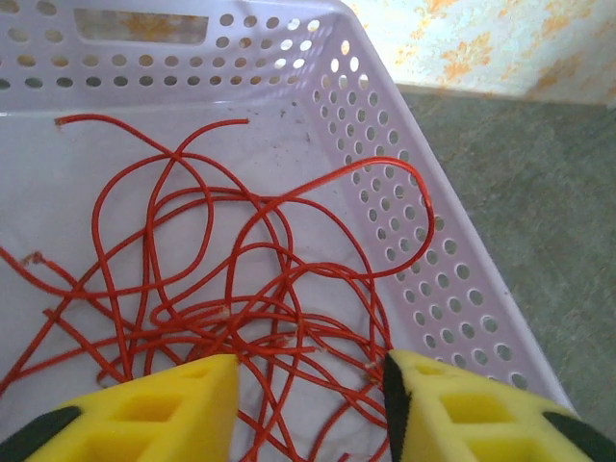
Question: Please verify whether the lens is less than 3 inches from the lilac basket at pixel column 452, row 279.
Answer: nope

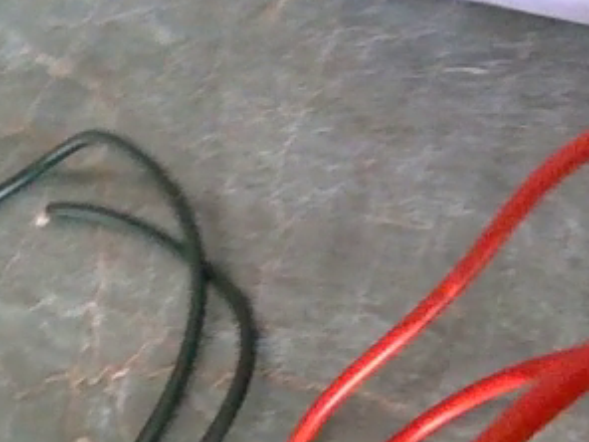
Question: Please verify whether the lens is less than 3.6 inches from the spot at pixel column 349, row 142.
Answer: nope

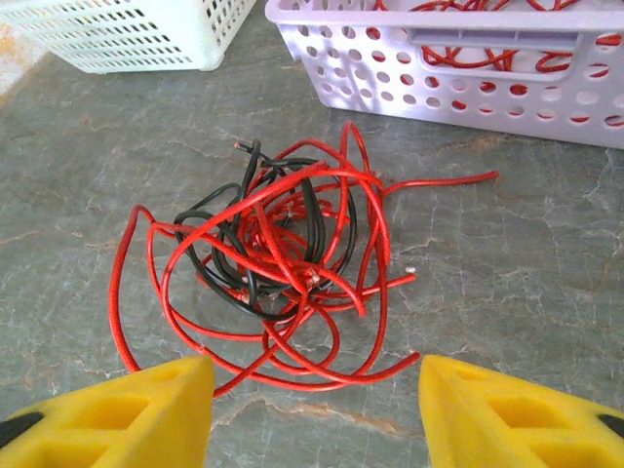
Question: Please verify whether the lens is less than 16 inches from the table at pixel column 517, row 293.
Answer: yep

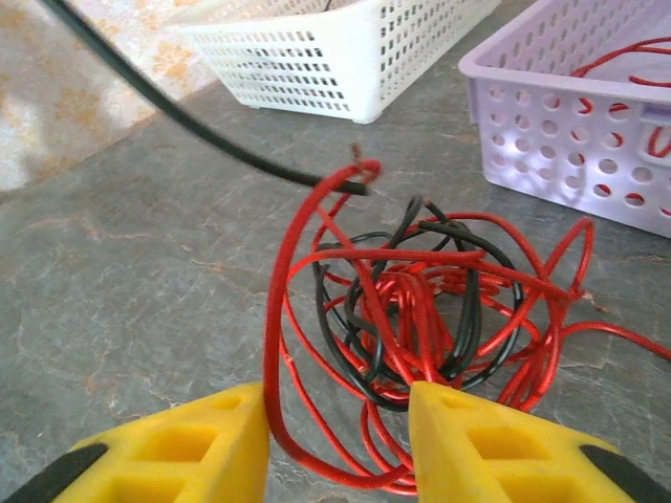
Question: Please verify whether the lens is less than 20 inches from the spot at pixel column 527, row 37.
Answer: yep

